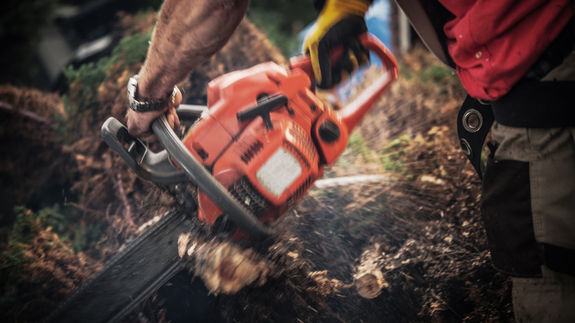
Q: What's the minimum gripper opening that fits around the chainsaw at (256, 142)?
A: 24.3 centimeters
Q: the wristwatch, width
A: 6.9 centimeters
Q: Do you know how wide the cut log at (223, 264) is?
A: 8.2 centimeters
